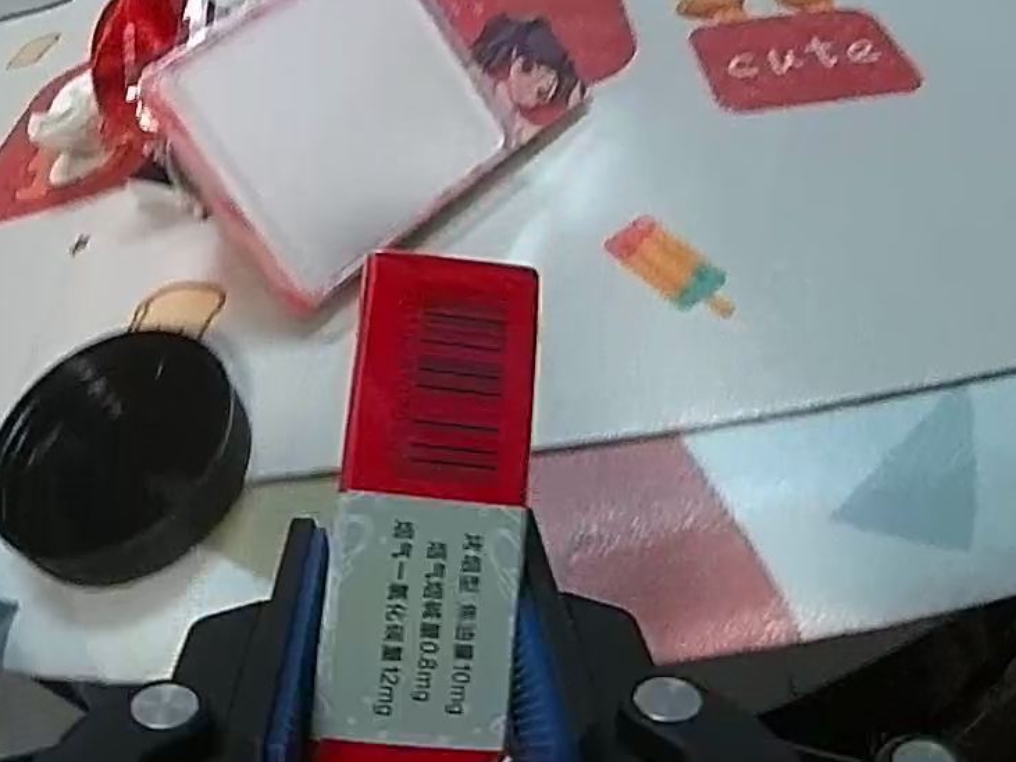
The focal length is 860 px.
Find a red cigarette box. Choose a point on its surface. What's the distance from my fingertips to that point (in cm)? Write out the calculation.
Where the fingertips would meet: pixel (416, 570), depth ≈ 12.9 cm
Red cigarette box: pixel (431, 542), depth ≈ 9.8 cm
Forward = object depth - fingertip depth = 9.8 - 12.9 = -3.1 cm
Right of the fingertips ≈ 0.2 cm
Down from the fingertips ≈ -1.2 cm
Total distance = sqrt(forward^2 + right^2 + down^2) = sqrt((-3.1)^2 + 0.2^2 + (-1.2)^2) = 3.3 cm
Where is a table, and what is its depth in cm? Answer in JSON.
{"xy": [897, 223], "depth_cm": 25.4}
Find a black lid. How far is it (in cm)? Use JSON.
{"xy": [118, 459], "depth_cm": 27.9}
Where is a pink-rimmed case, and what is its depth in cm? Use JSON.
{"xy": [341, 125], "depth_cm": 29.0}
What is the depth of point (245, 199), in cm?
27.9
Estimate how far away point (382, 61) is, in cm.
29.5
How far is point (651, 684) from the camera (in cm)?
8.0
